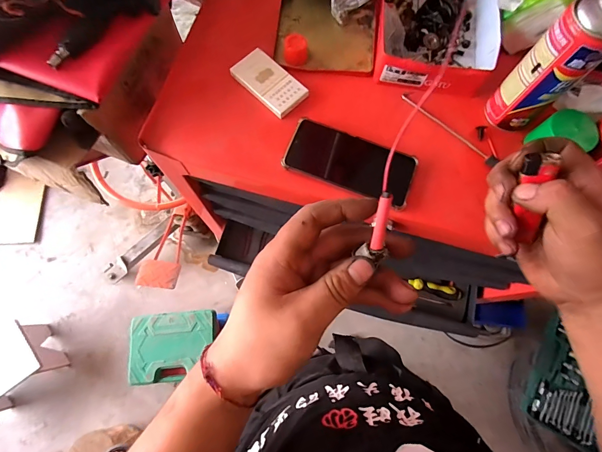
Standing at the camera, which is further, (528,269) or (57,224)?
(57,224)

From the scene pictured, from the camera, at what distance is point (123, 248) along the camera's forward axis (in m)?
1.44

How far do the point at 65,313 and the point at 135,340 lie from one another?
441mm

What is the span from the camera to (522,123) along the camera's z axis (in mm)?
442

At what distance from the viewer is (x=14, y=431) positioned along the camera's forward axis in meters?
1.23

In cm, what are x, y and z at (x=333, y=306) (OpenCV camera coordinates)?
(2.0, 5.0, 20.6)

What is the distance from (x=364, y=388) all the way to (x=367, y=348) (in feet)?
0.38

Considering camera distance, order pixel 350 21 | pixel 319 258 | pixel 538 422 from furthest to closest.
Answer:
1. pixel 538 422
2. pixel 350 21
3. pixel 319 258

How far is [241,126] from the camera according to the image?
0.47 m

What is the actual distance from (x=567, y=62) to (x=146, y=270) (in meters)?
1.07

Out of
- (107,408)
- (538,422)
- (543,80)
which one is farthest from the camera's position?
(107,408)

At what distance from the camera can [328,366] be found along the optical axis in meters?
0.40

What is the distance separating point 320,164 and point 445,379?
1329 mm

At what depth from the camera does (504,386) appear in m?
1.36

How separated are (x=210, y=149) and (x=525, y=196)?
0.37 meters

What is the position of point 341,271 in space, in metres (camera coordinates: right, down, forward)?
(0.026, 0.030, 0.215)

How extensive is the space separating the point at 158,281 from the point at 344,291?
93.8cm

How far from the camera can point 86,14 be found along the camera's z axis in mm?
394

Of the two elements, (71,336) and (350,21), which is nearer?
(350,21)

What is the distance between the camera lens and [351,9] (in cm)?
50.5

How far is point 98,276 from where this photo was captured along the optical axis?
1.38m

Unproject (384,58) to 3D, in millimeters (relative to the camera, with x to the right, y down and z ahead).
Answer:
(113, -228, 450)

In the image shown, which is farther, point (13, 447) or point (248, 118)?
point (13, 447)
